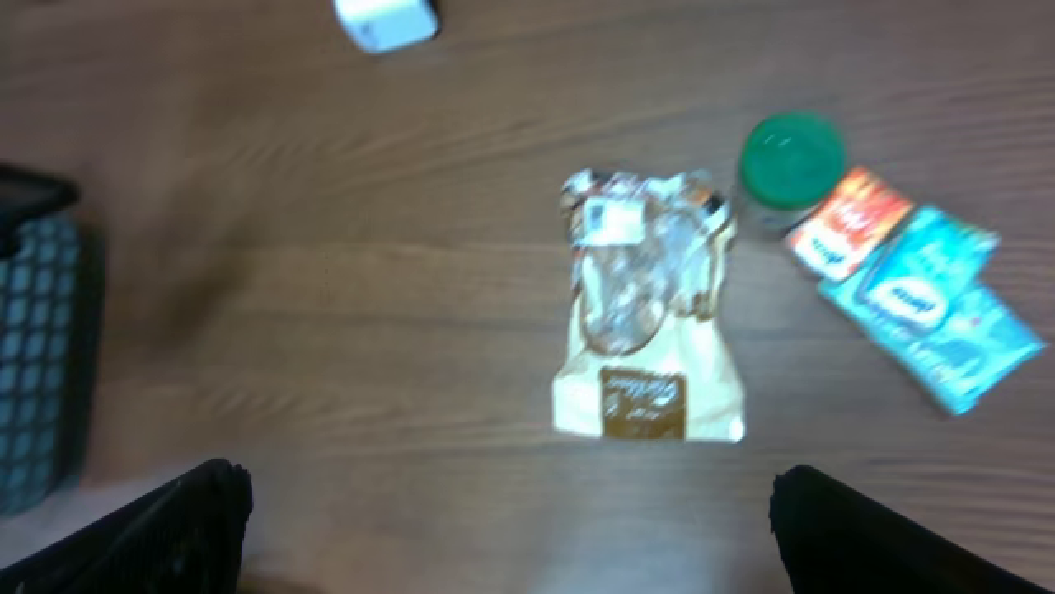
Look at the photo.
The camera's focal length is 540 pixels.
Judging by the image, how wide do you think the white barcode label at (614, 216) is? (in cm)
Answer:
5.0
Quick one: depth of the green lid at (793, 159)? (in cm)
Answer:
35.9
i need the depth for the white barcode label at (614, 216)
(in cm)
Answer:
44.2
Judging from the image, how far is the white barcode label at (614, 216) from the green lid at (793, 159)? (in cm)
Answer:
13.9
